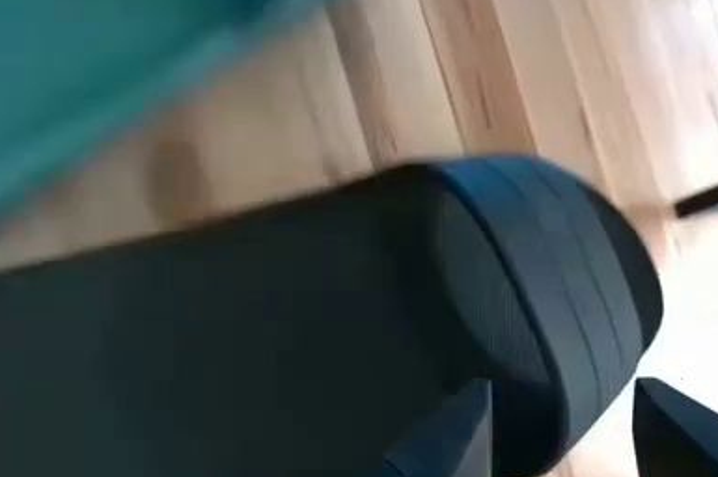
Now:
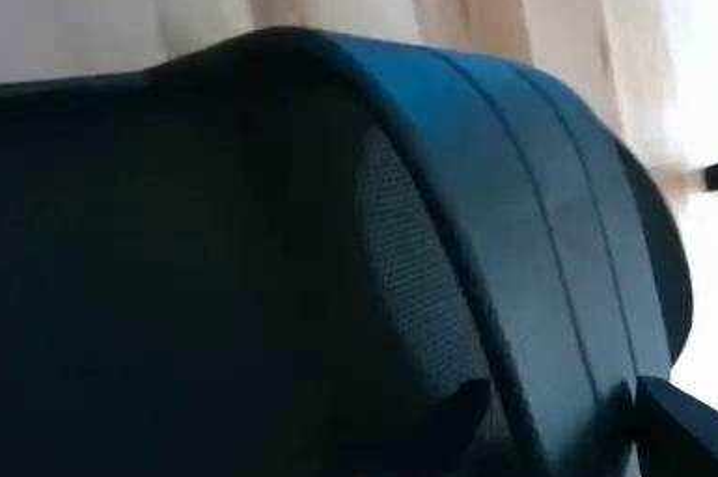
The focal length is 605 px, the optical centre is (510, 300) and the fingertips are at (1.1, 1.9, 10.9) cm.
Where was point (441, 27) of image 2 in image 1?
[472, 130]
